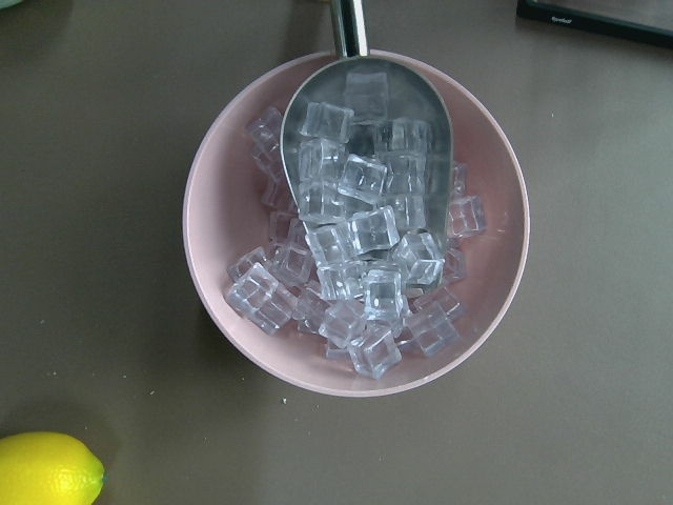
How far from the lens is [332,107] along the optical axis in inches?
11.26

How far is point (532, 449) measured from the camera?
372mm

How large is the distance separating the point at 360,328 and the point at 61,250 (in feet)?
0.778

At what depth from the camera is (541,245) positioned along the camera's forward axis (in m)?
0.381

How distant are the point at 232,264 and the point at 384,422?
0.166 metres

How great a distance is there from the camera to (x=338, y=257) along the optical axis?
0.288 meters

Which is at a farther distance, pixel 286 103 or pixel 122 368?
pixel 122 368

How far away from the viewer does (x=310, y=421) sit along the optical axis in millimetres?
366

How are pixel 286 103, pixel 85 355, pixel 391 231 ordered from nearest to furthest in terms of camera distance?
1. pixel 391 231
2. pixel 286 103
3. pixel 85 355

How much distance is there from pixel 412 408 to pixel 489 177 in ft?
0.596

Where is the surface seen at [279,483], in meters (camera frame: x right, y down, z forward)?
(-0.044, 0.173, 0.362)

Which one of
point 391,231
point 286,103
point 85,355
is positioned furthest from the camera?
point 85,355

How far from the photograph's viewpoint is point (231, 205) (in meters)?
0.324

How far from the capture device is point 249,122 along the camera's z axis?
304 millimetres

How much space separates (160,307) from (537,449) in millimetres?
307

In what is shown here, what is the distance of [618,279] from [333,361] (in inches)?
9.40

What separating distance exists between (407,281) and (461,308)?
0.050 meters

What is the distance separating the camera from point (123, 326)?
36.4cm

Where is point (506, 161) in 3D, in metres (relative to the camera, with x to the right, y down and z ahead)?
(0.101, -0.053, 0.291)

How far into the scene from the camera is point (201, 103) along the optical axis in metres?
0.376

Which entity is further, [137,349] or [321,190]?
[137,349]

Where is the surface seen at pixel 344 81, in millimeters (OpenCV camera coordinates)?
(4, -97, 279)

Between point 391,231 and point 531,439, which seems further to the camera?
point 531,439
